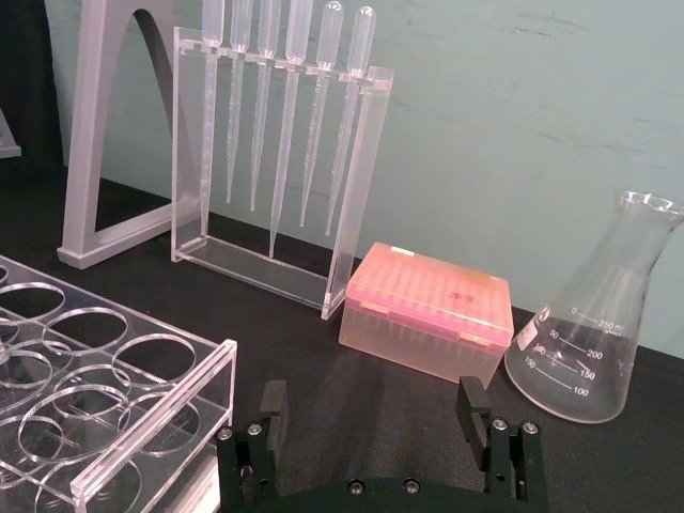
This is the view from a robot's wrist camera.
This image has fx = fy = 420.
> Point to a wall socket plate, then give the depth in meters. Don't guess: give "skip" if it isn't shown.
skip
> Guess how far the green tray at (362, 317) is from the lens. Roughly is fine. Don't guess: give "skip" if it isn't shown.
skip
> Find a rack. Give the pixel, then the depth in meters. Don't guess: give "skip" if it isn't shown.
(221, 387), 0.20 m
